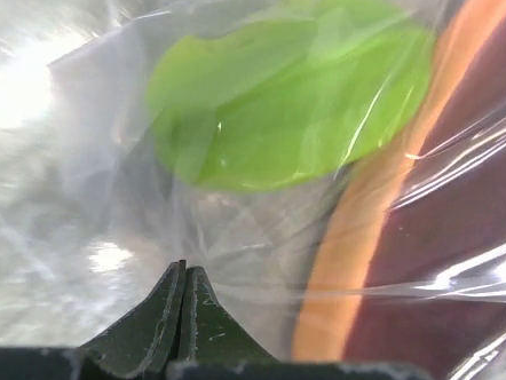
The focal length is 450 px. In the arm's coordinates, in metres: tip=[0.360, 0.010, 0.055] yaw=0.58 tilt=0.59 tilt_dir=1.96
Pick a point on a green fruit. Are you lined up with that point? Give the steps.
Green fruit: pixel (270, 104)
Going straight down, the gripper lands at: (180, 234)
Offset right in the image ≈ 0.031 m
Offset up in the image ≈ 0.054 m
Image right, in the arm's axes = (cos(yaw), sin(yaw)) = (cos(0.58), sin(0.58)) = (0.836, 0.548)
Image up, in the arm's axes = (-sin(yaw), cos(yaw)) = (-0.548, 0.836)
Move = offset right · image right + offset up · image up = 0.031 · (0.836, 0.548) + 0.054 · (-0.548, 0.836) = (-0.004, 0.062) m
Target = tip + move = (0.360, 0.010) + (-0.004, 0.062) = (0.356, 0.072) m
Length of the move = √((-0.004)² + 0.062²) = 0.062 m
Lined up (within 0.02 m)? 0.062 ≥ 0.02, so no
